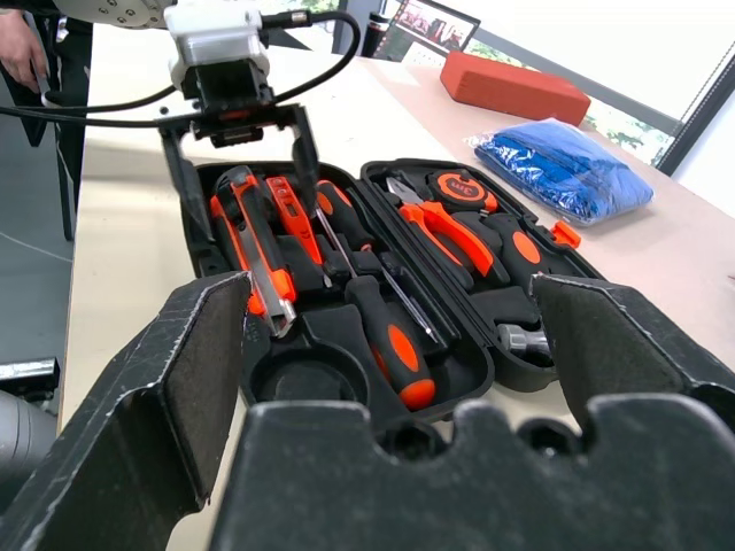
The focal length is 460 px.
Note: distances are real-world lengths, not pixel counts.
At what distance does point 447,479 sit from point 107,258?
0.285 metres

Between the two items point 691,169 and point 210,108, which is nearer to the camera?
point 210,108

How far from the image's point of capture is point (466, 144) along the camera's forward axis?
586 mm

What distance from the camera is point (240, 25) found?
9.11 inches

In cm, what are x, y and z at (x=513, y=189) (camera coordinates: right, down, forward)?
(16.7, -9.1, 49.9)

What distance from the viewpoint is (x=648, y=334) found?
0.065m

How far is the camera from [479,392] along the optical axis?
234mm

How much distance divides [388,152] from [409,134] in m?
0.071

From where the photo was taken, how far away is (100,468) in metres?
0.054

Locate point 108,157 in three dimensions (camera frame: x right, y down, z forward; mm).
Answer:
(-204, -92, 361)

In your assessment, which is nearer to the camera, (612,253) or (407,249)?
(407,249)

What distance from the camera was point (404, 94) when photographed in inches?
27.33

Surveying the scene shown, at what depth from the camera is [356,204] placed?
1.176ft

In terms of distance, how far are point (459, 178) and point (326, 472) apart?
0.405 meters

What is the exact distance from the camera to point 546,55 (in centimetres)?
91.9

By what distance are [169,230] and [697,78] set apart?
2.792 feet

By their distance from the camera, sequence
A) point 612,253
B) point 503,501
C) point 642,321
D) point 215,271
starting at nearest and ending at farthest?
point 503,501
point 642,321
point 215,271
point 612,253

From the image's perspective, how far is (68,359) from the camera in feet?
0.710

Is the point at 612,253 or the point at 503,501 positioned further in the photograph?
the point at 612,253

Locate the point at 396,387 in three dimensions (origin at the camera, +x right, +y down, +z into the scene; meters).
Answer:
(0.018, 0.059, 0.232)

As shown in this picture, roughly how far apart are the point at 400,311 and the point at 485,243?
4.02 inches

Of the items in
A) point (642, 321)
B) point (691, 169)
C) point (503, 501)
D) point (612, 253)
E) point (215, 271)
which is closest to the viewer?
point (503, 501)

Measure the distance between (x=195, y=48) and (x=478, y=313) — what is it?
0.215m
